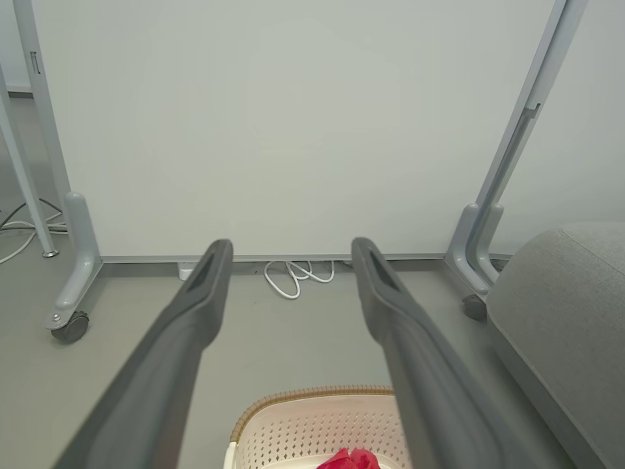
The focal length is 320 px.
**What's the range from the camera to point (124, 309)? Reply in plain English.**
71.5cm or so.

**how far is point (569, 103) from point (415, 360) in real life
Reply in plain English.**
96.3cm or so.

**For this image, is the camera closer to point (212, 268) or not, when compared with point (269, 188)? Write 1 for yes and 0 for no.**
1

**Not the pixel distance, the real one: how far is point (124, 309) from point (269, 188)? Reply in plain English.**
Just about 43.5cm.

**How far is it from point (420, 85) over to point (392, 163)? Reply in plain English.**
Around 17.5cm.

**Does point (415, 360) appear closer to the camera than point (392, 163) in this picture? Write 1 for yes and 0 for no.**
1

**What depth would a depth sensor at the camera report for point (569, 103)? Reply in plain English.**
It's about 74.3cm away.

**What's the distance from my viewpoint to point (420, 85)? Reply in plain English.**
That's 66.2cm.

